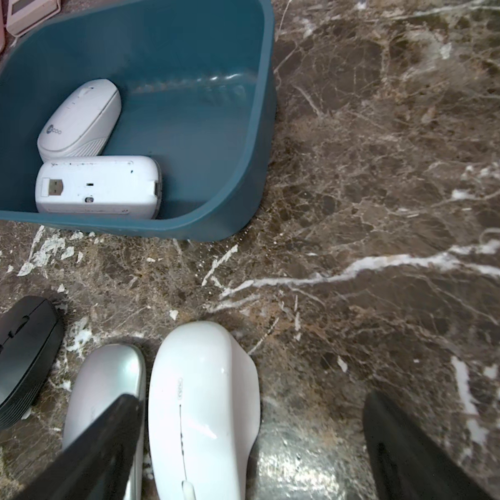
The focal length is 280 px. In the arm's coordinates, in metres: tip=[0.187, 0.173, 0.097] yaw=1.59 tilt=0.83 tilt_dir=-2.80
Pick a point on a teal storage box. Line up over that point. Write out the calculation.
Teal storage box: at (182, 54)
Going straight down, the gripper lands at: (294, 382)
Offset right in the image ≈ -0.077 m
Offset up in the image ≈ 0.238 m
Image right, in the arm's axes = (cos(yaw), sin(yaw)) = (cos(1.59), sin(1.59)) = (-0.019, 1.000)
Image up, in the arm's axes = (-sin(yaw), cos(yaw)) = (-1.000, -0.019)
Move = offset right × image right + offset up × image up = -0.077 × (-0.019, 1.000) + 0.238 × (-1.000, -0.019) = (-0.237, -0.082) m
Goal = tip + move = (0.187, 0.173) + (-0.237, -0.082) = (-0.050, 0.091) m
Length of the move = √((-0.237)² + (-0.082)²) = 0.251 m
Lined up before the move (within 0.02 m)? 0.251 ≥ 0.02, so no
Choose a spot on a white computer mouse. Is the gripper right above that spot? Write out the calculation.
White computer mouse: at (76, 131)
Going straight down, the gripper lands at: (294, 382)
Offset right in the image ≈ -0.175 m
Offset up in the image ≈ 0.186 m
Image right, in the arm's axes = (cos(yaw), sin(yaw)) = (cos(1.59), sin(1.59)) = (-0.019, 1.000)
Image up, in the arm's axes = (-sin(yaw), cos(yaw)) = (-1.000, -0.019)
Move = offset right × image right + offset up × image up = -0.175 × (-0.019, 1.000) + 0.186 × (-1.000, -0.019) = (-0.183, -0.179) m
Goal = tip + move = (0.187, 0.173) + (-0.183, -0.179) = (0.004, -0.006) m
Length of the move = √((-0.183)² + (-0.179)²) = 0.256 m
Lined up (within 0.02 m)? 0.256 ≥ 0.02, so no
